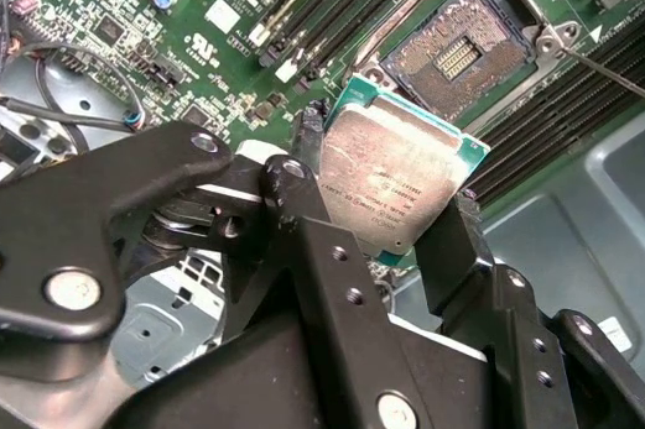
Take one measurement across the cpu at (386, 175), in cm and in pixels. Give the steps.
Real size ≈ 4.2 cm
Endpoints: (322, 139), (443, 208)
Size in pixels = √((443 − 322)² + (208 − 139)²) = 139 px
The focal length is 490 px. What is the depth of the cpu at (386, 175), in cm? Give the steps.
Distance from the camera = focal length × real size ÷ size in pixels = 490 × 4.2 ÷ 139 = 14.8 cm
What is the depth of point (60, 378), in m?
0.06
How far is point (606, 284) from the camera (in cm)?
21.1
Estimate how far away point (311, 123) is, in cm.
14.8
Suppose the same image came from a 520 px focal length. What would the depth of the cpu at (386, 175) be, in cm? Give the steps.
Distance from the camera = focal length × real size ÷ size in pixels = 520 × 4.2 ÷ 139 = 15.7 cm
